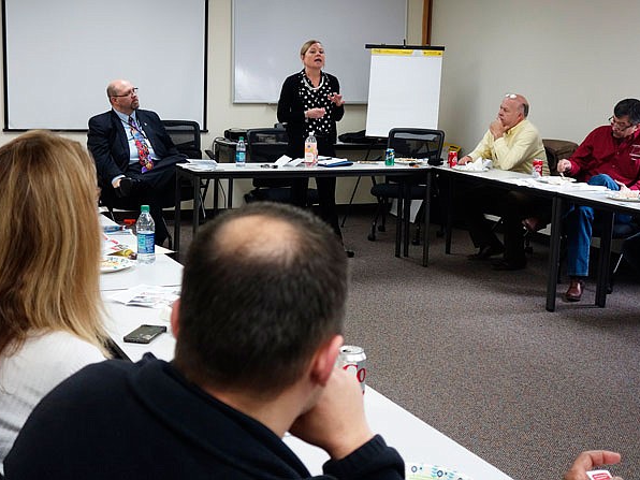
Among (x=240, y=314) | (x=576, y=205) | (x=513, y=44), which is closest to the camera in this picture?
(x=240, y=314)

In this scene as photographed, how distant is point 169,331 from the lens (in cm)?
228

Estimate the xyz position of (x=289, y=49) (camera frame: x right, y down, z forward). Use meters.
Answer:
(-0.29, -1.77, 7.98)

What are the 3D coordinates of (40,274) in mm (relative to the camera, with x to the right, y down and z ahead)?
(-531, 65, 1619)

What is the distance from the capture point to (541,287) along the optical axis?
5.71 m

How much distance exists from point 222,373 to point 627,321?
447 centimetres

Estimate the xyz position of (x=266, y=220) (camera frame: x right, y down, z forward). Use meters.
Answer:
(-0.06, -0.02, 0.89)

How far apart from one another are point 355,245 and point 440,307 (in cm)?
194

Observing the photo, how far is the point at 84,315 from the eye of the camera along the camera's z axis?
1669mm

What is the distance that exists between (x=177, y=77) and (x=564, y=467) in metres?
5.56

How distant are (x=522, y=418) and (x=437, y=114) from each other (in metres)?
4.83

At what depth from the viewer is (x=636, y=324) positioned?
4859 millimetres

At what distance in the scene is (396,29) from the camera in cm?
849

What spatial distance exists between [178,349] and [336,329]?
0.56ft

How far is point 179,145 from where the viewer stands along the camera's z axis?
22.6 ft

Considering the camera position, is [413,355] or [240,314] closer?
[240,314]

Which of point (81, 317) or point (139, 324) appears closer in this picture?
point (81, 317)

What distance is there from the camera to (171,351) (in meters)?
2.11

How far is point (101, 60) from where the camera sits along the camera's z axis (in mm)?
7336

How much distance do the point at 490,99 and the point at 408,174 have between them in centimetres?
201

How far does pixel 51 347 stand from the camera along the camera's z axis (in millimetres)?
1552

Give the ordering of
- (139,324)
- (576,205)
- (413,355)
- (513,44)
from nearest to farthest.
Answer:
(139,324)
(413,355)
(576,205)
(513,44)

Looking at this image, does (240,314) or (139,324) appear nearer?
(240,314)
